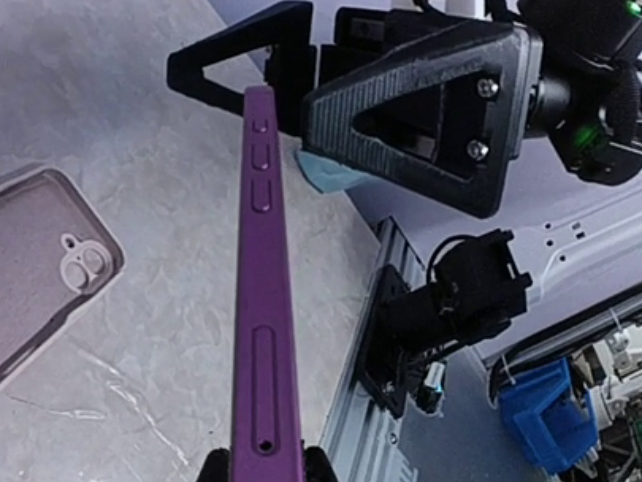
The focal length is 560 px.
<question>Give me the depth of point [557, 479].</question>
<answer>912mm.</answer>
<question>Let me check the distance from point [552, 68] to point [159, 203].</question>
<answer>258mm.</answer>
<question>is point [563, 348] closer than 2000mm to the camera</question>
<answer>Yes.</answer>
<question>In terms of distance from the camera, does point [552, 68] exceed point [630, 30]?</question>
<answer>Yes.</answer>
<question>At what distance from the camera does point [159, 203] appear?</question>
<answer>365mm.</answer>
<question>Is the distance from the camera to point [154, 157] greater than the distance to point [471, 298]?</question>
<answer>No.</answer>
<question>How long would a straight line from point [557, 479] to point [563, 348] be?</question>
<answer>335mm.</answer>
